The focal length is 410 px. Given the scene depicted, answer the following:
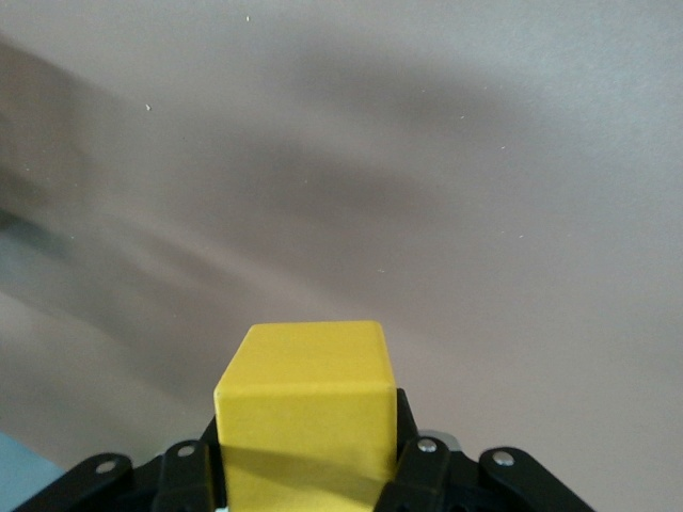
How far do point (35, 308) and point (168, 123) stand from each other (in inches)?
17.14

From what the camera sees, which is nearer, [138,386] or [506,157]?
[506,157]

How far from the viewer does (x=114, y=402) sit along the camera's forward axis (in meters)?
0.686

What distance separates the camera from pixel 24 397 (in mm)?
778

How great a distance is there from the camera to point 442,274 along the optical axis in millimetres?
410

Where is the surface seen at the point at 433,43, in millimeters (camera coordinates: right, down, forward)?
(73, -176, 337)

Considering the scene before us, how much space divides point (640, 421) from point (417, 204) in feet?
1.001

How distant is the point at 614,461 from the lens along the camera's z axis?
16.73 inches

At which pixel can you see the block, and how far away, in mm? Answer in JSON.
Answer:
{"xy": [307, 411], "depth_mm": 116}

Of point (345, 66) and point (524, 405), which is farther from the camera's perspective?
point (524, 405)

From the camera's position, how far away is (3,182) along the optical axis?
570 millimetres

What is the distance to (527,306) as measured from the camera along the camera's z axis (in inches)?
15.50

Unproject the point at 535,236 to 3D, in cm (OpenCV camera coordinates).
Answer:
(17.1, -1.9, 36.8)

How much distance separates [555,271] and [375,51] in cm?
25.2

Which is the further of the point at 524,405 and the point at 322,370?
the point at 524,405

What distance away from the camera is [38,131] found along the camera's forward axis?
513 mm

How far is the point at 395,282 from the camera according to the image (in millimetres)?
430

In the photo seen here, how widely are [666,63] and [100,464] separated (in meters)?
0.398
